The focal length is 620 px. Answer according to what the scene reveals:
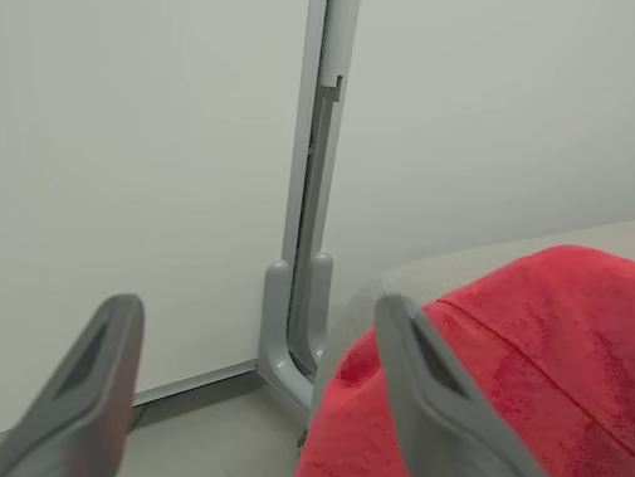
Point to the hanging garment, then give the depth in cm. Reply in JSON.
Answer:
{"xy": [546, 365], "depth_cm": 17.7}

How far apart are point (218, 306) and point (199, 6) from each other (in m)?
0.384

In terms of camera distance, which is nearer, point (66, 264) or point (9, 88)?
point (9, 88)

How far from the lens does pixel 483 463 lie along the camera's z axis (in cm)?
6.8

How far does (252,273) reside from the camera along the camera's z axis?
854 millimetres

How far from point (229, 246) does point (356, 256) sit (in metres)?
0.237

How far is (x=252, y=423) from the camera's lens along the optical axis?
2.952ft

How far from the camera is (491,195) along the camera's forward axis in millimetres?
1113

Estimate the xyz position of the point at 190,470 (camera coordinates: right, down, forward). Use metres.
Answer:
(-0.169, 0.310, 0.796)

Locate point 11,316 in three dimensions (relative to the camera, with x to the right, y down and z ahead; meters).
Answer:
(-0.344, 0.088, 0.665)

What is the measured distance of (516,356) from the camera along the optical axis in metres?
0.182

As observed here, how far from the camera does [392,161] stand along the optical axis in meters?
0.937

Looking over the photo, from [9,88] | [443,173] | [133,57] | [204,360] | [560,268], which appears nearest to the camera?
[560,268]

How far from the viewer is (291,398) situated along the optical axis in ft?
2.881

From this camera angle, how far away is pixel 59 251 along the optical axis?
67.3 cm

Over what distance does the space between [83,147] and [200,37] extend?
179mm

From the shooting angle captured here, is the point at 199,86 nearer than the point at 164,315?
Yes

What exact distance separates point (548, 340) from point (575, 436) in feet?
0.089
